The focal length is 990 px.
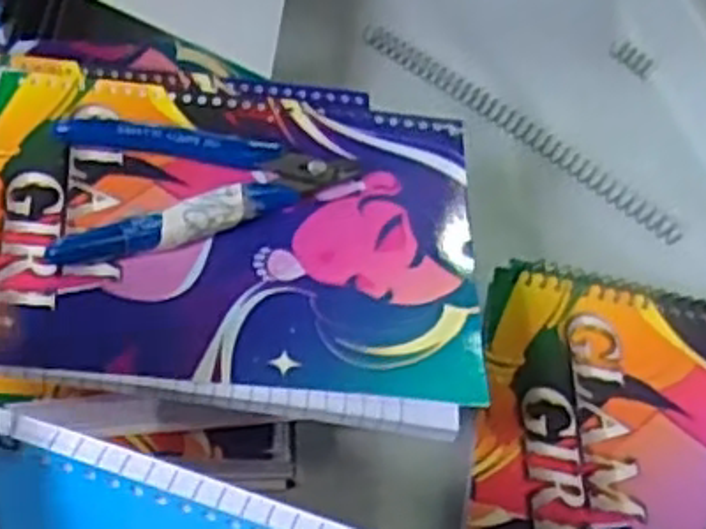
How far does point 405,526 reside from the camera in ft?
1.32

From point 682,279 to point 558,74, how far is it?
14.8 centimetres

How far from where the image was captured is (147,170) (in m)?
0.39

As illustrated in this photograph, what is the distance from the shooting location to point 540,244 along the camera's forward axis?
0.51m

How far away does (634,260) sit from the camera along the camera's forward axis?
0.50m

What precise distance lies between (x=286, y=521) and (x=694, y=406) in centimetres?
23.1

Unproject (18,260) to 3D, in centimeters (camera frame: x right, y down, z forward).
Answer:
(-12.1, -0.2, 35.4)

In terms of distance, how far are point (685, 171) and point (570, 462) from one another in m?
0.22

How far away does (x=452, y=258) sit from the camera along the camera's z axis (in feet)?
1.25

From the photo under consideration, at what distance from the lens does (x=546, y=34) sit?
1.969 ft

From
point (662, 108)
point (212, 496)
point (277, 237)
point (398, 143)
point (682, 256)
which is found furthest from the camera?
point (662, 108)

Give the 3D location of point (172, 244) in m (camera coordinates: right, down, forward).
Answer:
(-0.066, -0.007, 0.359)

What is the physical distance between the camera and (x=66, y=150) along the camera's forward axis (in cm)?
38.9

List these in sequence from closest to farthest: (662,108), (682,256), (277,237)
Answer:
(277,237) < (682,256) < (662,108)

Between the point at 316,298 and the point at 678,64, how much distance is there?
1.115 ft

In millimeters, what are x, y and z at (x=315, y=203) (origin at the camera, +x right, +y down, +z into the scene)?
(-15, -24, 391)

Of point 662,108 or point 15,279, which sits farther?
point 662,108

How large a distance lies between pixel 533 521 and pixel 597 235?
183 mm

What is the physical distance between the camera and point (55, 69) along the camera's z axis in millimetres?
422

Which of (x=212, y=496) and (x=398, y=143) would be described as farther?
(x=398, y=143)

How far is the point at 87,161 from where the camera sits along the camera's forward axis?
38.9 centimetres

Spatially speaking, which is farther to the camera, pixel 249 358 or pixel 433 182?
pixel 433 182

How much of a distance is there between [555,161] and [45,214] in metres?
0.28
